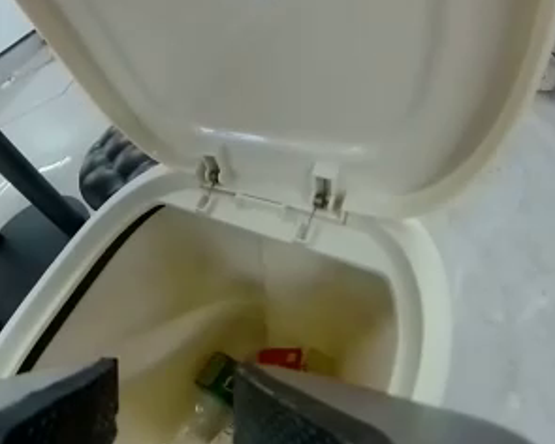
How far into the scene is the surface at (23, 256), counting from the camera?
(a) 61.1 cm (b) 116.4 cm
a

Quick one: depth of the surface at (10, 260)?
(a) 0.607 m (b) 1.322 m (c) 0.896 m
a

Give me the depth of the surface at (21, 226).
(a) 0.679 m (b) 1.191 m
a

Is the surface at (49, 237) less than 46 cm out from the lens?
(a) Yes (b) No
b

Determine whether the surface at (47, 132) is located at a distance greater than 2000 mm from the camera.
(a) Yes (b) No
b

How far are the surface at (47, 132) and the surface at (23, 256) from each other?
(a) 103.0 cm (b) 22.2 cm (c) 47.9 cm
a

